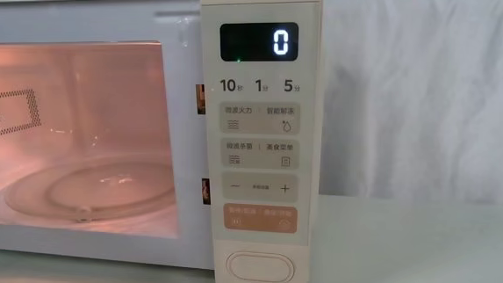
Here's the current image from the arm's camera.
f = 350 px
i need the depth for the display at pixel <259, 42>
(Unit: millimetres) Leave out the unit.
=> 230
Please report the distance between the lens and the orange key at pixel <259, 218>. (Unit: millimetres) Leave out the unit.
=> 275
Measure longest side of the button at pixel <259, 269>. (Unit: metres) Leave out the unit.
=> 0.058
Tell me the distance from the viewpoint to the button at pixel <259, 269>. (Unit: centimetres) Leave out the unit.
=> 29.2
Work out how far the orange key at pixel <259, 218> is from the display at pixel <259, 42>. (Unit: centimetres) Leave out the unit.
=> 12.9
